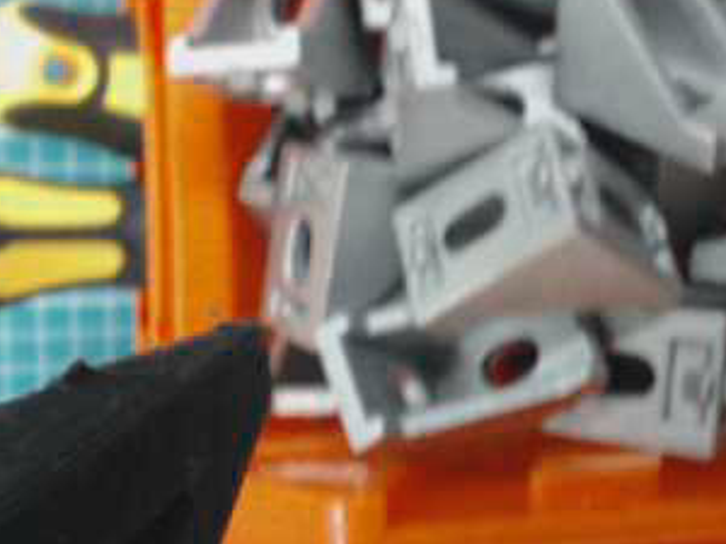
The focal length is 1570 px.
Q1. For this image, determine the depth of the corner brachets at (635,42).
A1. 21.5 cm

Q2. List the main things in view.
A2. grey metal brackets, orange bin, black gripper finger, yellow-and-black tool handles, teal grid surface

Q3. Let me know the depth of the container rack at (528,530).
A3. 20.5 cm

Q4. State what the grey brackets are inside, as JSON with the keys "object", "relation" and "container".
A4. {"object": "grey brackets", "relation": "in", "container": "orange bin"}

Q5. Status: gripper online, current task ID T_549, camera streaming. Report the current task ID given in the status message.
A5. The current task ID is T_549.

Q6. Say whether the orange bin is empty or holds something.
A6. holding several parts

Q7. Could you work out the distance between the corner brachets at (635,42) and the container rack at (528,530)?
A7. 6.8 cm

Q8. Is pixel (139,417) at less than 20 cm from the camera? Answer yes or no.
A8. Yes

